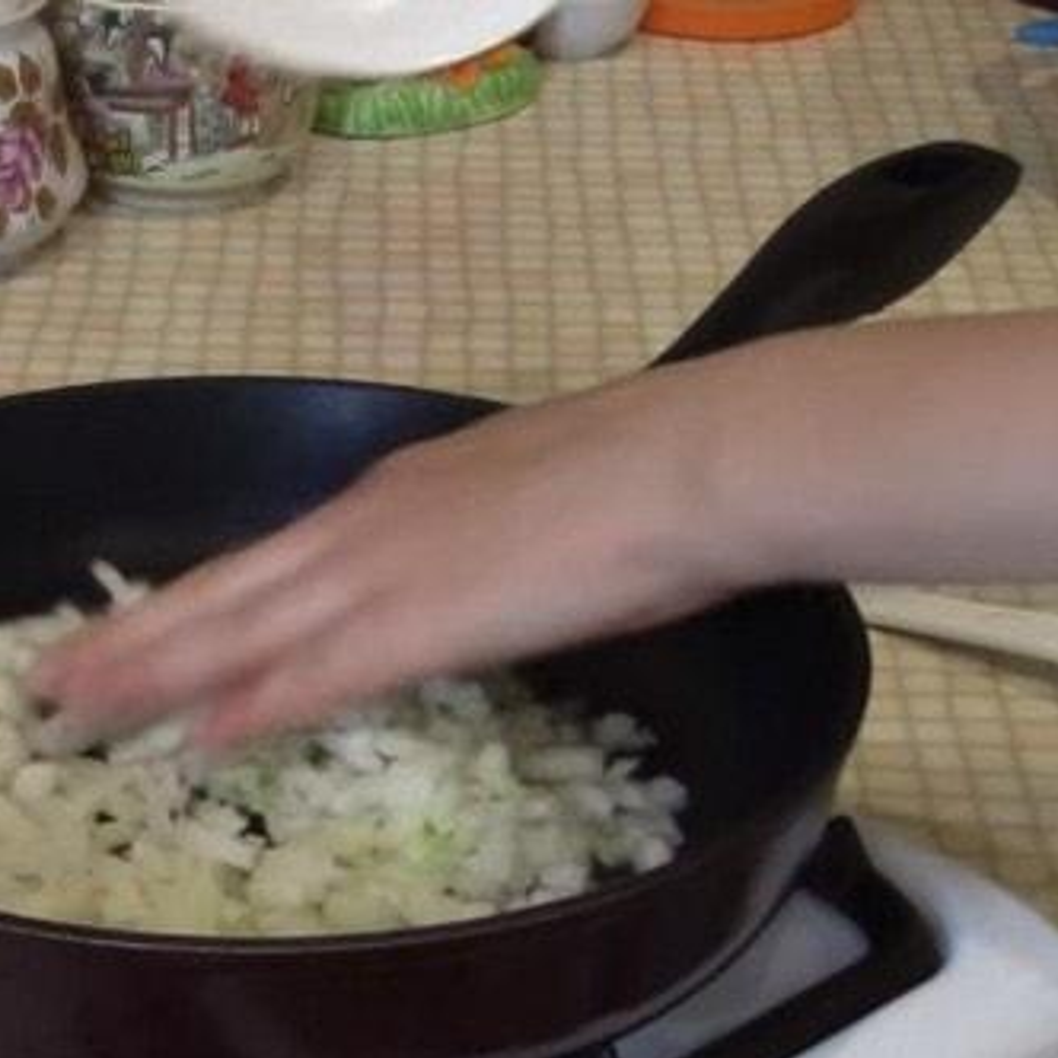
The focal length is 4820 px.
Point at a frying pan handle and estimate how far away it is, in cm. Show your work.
Position in the image: (858, 243)
Edges: (658, 361), (1011, 157)
Span in the image = √((1011 − 658)² + (361 − 157)²) = 408 px
Physical span ≈ 9.9 cm
Distance = focal length × physical span / span in the image = 4820 × 9.9 / 408 = 117.0 cm
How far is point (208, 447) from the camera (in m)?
1.24
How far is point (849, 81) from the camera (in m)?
1.71
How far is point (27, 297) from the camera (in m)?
1.49
